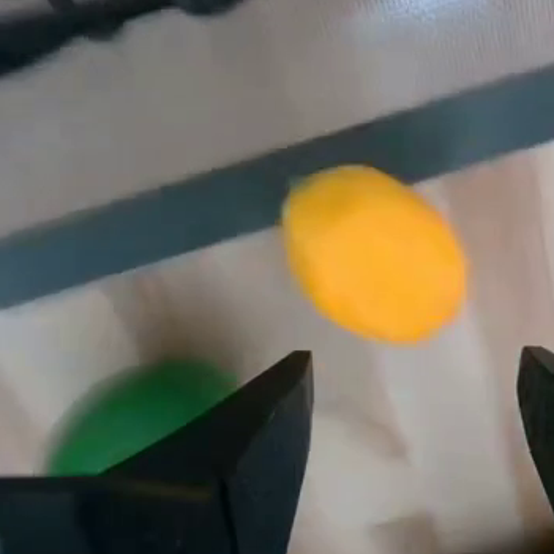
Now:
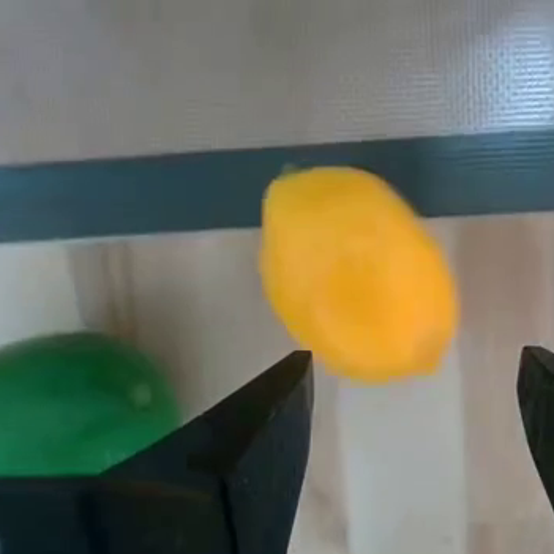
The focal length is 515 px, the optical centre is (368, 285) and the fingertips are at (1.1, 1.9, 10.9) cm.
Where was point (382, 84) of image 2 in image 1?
[359, 69]
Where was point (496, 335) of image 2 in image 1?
[497, 273]
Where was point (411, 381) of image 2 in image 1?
[436, 333]
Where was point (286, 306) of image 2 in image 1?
[321, 300]
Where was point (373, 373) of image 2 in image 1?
[405, 337]
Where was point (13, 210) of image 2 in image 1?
[43, 268]
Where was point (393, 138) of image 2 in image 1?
[380, 117]
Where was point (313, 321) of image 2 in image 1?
[349, 308]
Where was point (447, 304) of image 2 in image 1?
[458, 268]
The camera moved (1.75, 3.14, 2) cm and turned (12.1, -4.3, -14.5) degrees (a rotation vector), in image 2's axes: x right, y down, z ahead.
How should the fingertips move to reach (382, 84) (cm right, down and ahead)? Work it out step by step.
Same point in image 1: (359, 69)
Lens distortion: small
Without the rotation = (359, 69) rotated by (-12.1, 4.3, 14.5) degrees = (435, 195)
Parallax in y = 195 - 84 = 111 px
Pixels from centre = 195 - 285 = -90 px
Depth = (focal length · move down - pixels from centre · move ahead) / parallax = (515 · 3.14 - (-90) · 2) / 111 = (1617.1 - (-180)) / 111 = 1797.1 / 111 = 16.2 cm
Right of the camera = (x - centre x) · depth / focal length = (382 - 368) · 16.2 / 515 = 0.4 cm
Down from the camera = (y - centre y) · depth / focal length = (84 - 285) · 16.2 / 515 = -6.3 cm
Offset = (right, down, depth) - fingertips = (0.4, -6.3, 16.2) - (1.1, 1.9, 10.9) = (-0.7, -8.2, 5.3) cm
Is that point where the fingertips would close? no
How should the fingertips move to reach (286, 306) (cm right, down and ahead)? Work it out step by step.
Same point in image 1: (321, 300)
Lens distortion: small
Without the rotation = (321, 300) rotated by (-12.1, 4.3, 14.5) degrees = (343, 402)
Parallax in y = 402 - 306 = 96 px
Pixels from centre = 402 - 285 = 117 px
Depth = (focal length · move down - pixels from centre · move ahead) / parallax = (515 · 3.14 - 117 · 2) / 96 = (1617.1 - 234) / 96 = 1383.1 / 96 = 14.4 cm
Right of the camera = (x - centre x) · depth / focal length = (286 - 368) · 14.4 / 515 = -2.3 cm
Down from the camera = (y - centre y) · depth / focal length = (306 - 285) · 14.4 / 515 = 0.6 cm
Offset = (right, down, depth) - fingertips = (-2.3, 0.6, 14.4) - (1.1, 1.9, 10.9) = (-3.4, -1.3, 3.5) cm
Is that point where the fingertips would close? no
